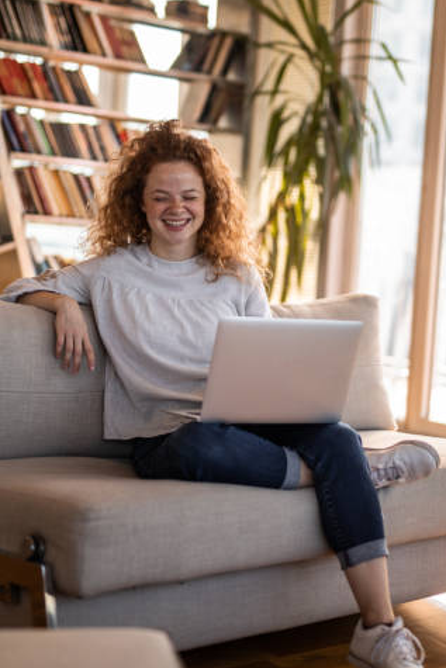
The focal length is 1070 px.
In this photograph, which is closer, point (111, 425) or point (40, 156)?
point (111, 425)

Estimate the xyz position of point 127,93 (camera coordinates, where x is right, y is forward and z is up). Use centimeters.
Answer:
(-48, 533, 120)

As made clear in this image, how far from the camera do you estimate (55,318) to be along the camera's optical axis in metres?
2.38

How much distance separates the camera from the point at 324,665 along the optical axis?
7.27 ft

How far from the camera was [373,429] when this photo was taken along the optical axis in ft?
9.20

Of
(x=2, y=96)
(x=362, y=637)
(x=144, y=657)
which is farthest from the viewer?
(x=2, y=96)

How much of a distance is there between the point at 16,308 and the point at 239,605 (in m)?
0.81

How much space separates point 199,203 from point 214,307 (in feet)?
0.82

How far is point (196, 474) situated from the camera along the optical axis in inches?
83.1

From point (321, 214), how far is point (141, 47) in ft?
4.18

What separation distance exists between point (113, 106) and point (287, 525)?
3.78 meters

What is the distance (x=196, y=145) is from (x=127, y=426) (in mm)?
721

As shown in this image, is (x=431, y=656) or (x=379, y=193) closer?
(x=431, y=656)

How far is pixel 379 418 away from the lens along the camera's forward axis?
2.82 metres

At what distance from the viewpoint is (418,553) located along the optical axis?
8.03 feet

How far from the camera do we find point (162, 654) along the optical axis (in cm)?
106

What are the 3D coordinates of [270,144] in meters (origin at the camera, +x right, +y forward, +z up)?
(0.20, 4.53, 0.81)

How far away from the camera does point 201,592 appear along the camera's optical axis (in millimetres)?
2059

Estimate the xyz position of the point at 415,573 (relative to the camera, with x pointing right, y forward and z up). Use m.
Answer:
(0.44, 2.45, -0.55)

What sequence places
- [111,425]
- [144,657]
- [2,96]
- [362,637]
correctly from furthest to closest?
[2,96], [111,425], [362,637], [144,657]

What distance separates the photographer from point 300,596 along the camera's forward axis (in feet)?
7.30

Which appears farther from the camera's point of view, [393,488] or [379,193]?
[379,193]

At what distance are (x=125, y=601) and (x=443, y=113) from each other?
10.5 feet
